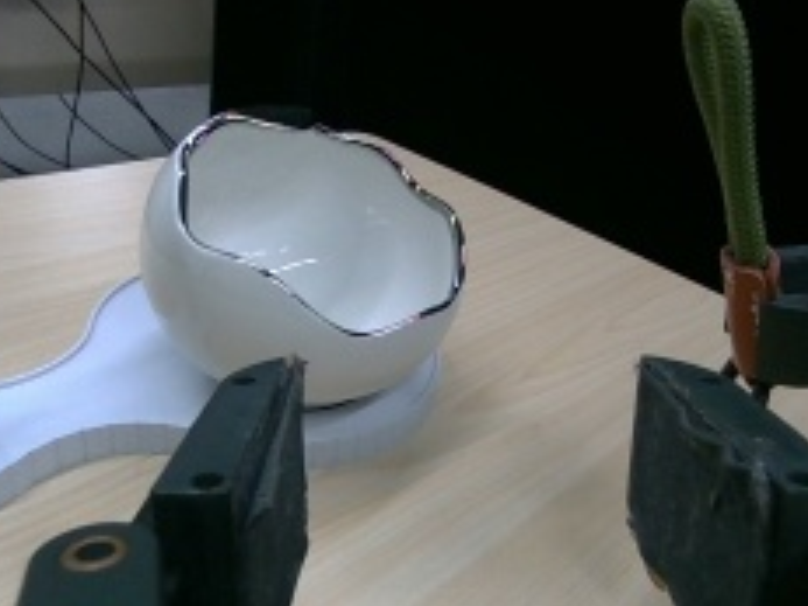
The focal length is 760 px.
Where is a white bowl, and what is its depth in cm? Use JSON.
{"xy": [302, 246], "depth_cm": 37.1}
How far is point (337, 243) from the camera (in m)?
0.374
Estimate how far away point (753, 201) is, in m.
0.195
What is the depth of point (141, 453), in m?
0.305
